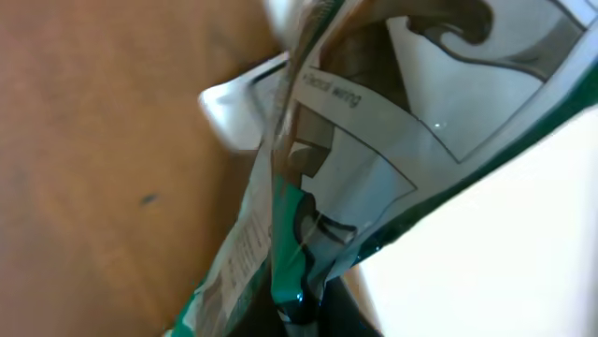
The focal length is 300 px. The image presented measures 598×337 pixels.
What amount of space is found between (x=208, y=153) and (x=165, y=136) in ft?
0.191

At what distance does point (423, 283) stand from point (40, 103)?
59.9cm

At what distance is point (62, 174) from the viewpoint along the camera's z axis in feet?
0.935

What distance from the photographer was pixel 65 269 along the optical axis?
0.966 feet

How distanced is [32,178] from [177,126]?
0.467ft

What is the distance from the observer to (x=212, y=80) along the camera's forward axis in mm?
382

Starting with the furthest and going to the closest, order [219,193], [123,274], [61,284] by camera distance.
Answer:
[219,193]
[123,274]
[61,284]

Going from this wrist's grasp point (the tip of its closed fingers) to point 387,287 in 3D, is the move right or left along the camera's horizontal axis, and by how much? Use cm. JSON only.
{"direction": "right", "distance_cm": 19.2}

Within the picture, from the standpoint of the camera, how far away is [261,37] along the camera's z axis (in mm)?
426

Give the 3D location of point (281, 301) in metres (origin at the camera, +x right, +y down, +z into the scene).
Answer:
(-0.003, 0.028, 0.064)

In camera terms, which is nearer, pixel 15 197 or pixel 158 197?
pixel 15 197

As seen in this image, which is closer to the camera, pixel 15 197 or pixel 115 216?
pixel 15 197

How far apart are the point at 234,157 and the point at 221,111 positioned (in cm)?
7.8

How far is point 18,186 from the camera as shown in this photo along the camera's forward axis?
0.264 m

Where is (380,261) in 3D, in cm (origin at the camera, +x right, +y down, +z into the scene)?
(16.7, 18.6, 59.7)

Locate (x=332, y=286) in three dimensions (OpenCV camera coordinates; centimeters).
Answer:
(0.8, 2.8, 7.1)

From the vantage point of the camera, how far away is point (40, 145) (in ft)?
0.891

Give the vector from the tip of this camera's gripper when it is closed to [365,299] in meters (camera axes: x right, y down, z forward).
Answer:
(0.162, 0.272, 0.609)

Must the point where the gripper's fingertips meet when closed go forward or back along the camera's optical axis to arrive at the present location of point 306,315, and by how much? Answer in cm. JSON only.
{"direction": "back", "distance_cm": 3.4}

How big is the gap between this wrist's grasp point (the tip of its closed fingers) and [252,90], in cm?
28.1

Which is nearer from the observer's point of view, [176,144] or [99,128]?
[99,128]

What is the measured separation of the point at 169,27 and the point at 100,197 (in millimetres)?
200

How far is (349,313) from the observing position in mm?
59

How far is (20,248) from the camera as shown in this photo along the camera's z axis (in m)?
0.269

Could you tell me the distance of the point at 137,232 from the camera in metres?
0.338

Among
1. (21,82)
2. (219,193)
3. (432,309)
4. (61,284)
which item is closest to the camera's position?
(21,82)

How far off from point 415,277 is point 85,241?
0.514m
